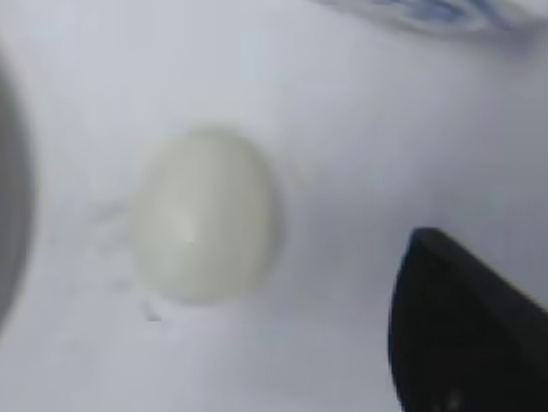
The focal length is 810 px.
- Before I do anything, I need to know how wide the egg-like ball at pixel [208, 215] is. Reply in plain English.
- About 5.7 cm.
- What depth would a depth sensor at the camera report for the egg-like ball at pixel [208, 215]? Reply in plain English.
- Around 30.6 cm.
